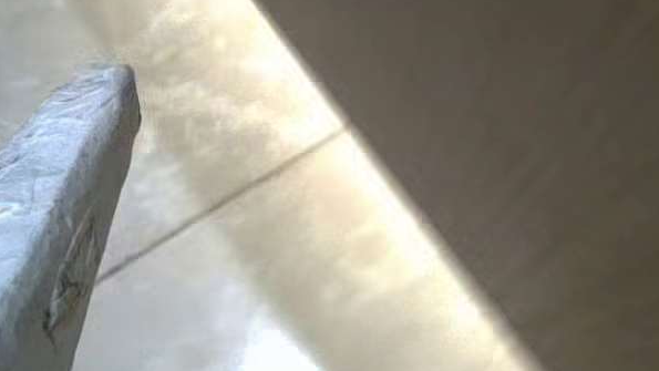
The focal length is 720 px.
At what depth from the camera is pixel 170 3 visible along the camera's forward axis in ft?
1.903

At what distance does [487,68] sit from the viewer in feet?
0.662

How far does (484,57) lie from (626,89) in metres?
0.049

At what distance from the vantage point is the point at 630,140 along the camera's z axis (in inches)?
6.59

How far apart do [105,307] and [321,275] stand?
5.79 inches

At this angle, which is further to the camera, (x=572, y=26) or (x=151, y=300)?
(x=151, y=300)

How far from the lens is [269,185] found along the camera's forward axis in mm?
527

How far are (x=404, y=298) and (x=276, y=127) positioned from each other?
0.159 metres

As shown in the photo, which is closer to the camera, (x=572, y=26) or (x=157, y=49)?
(x=572, y=26)

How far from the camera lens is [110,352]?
0.486 metres

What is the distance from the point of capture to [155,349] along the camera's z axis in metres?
0.486

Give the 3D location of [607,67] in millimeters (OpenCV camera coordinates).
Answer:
(63, -27, 159)

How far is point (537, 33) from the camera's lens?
0.172 metres

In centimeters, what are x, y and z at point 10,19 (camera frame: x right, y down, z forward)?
(-25.5, -13.4, 57.3)

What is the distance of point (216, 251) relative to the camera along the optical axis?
20.07 inches

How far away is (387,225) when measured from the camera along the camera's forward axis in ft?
1.697

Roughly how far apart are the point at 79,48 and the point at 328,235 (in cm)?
24.9

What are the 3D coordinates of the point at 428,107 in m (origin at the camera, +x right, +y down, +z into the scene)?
(0.035, -0.027, 0.250)

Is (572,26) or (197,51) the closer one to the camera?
(572,26)

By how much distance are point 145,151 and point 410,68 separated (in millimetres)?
336

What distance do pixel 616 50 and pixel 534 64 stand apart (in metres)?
0.030
